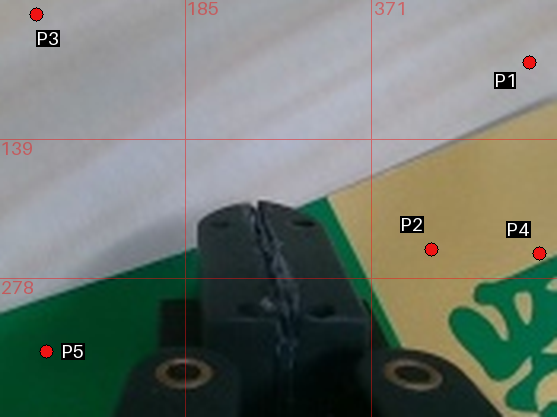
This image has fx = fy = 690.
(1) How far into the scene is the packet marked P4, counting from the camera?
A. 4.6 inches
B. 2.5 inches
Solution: A. 4.6 inches
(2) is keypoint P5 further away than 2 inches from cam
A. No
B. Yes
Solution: B. Yes
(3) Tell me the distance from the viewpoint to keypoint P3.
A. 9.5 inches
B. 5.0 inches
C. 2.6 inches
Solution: B. 5.0 inches
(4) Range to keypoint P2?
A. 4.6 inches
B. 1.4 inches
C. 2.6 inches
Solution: A. 4.6 inches
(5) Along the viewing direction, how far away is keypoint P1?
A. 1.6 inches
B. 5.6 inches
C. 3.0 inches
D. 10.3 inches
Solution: B. 5.6 inches
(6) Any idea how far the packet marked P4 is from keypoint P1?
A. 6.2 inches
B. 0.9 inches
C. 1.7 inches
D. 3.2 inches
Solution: C. 1.7 inches
